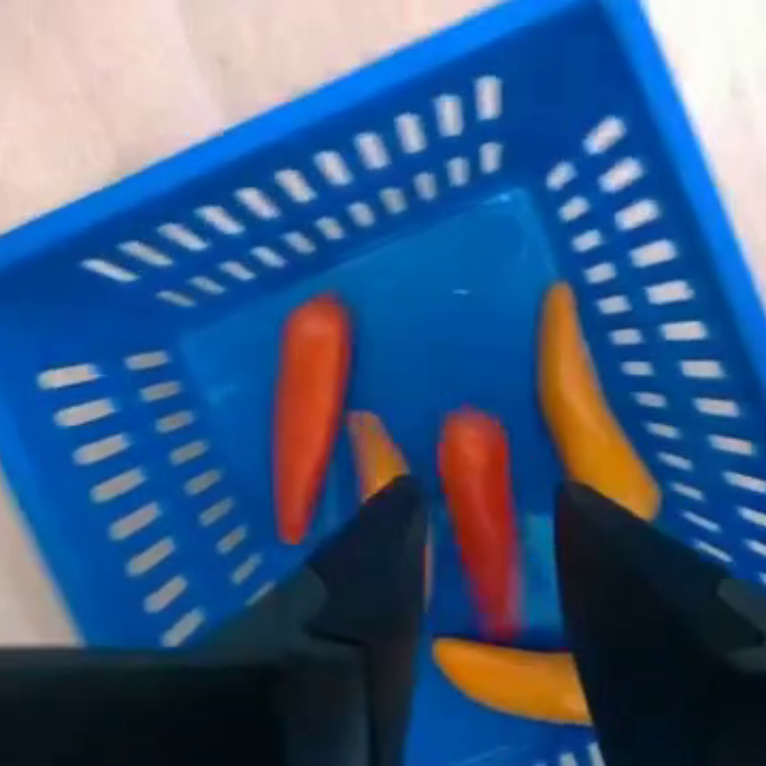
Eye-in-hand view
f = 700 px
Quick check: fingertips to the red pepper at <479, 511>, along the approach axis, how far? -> 24 millimeters forward.
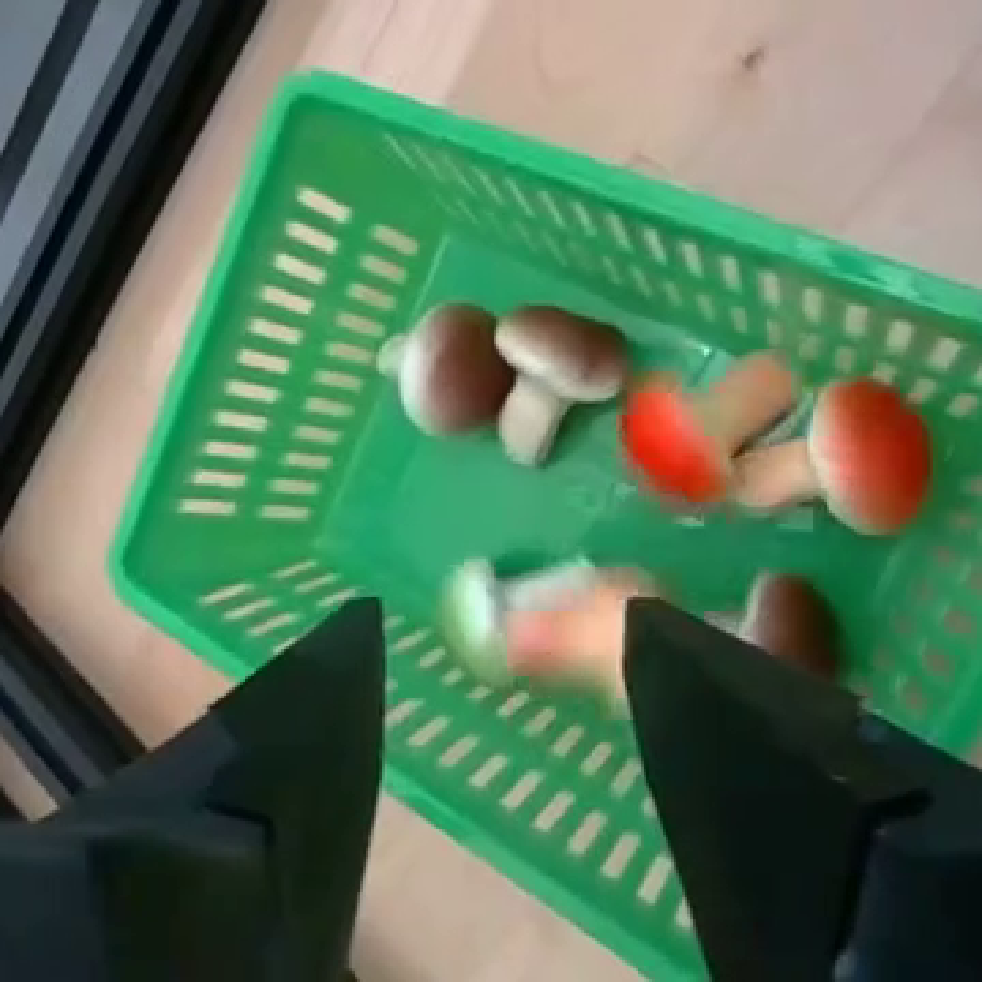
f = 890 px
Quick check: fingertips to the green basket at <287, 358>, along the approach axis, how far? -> 99 millimeters forward.
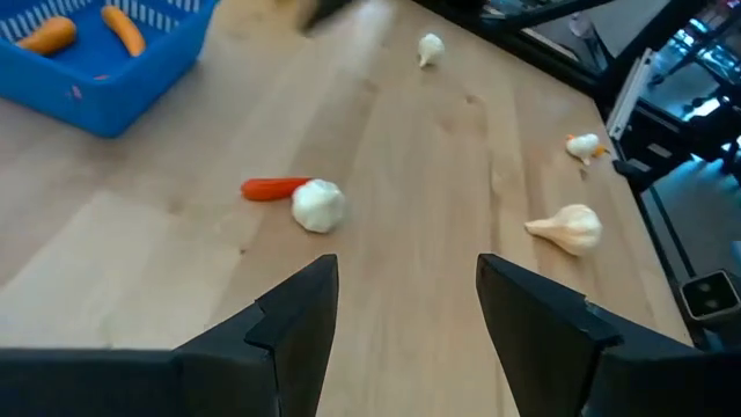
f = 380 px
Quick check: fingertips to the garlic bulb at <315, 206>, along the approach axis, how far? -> 142 millimeters forward.
